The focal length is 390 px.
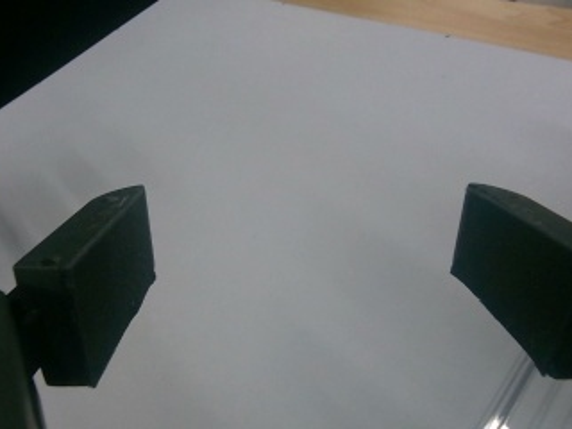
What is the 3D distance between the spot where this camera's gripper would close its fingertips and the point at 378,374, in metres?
0.119

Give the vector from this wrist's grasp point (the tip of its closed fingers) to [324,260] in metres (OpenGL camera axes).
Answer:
(0.018, -0.022, -0.130)

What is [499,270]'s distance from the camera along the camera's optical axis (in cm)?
8.5

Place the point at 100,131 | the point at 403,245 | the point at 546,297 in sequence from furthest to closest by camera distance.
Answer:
the point at 100,131, the point at 403,245, the point at 546,297

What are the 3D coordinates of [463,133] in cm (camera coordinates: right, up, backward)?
(12.5, 5.7, -27.6)

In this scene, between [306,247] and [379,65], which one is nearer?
[306,247]

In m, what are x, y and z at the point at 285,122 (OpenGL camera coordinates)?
(-0.001, 0.078, -0.328)

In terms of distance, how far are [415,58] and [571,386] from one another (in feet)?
0.881

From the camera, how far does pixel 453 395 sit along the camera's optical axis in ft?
0.602

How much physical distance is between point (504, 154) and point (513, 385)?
0.146 metres

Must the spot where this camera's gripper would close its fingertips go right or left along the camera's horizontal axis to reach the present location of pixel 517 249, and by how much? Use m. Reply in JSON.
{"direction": "right", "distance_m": 0.041}

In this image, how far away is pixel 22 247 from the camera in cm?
31.4

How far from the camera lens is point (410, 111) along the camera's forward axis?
0.988ft

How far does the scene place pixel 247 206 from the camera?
0.928 ft

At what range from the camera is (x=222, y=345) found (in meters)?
0.225

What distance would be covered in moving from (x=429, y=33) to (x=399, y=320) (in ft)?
0.899

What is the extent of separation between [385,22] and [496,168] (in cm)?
24.4

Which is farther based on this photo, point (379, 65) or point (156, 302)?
point (379, 65)

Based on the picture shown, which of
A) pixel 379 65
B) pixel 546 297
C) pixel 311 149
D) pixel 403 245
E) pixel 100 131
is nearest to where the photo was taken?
pixel 546 297

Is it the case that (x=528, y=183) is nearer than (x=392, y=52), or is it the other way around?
(x=528, y=183)

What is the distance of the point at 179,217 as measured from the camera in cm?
29.2

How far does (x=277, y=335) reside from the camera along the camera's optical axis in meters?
0.220

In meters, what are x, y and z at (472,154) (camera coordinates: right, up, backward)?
(0.125, 0.040, -0.263)

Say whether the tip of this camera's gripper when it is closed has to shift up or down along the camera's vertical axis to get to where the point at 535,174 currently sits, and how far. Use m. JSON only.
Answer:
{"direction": "up", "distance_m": 0.031}

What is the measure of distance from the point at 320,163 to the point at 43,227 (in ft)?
0.777

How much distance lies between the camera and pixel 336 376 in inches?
7.90

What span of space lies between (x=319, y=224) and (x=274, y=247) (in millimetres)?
33
